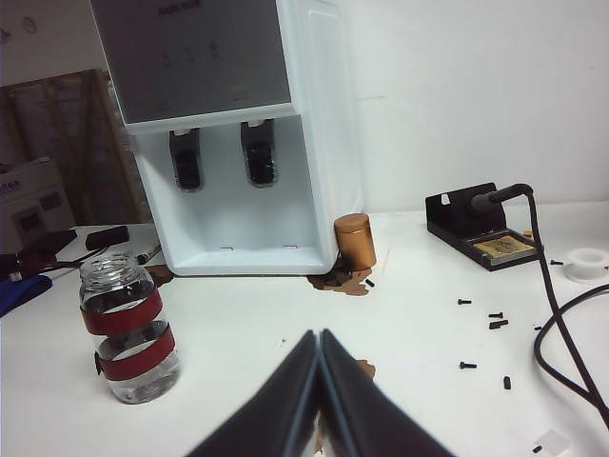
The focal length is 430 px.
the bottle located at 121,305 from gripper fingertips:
307 mm.
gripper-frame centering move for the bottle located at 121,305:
Left: 153 mm; down: 163 mm.
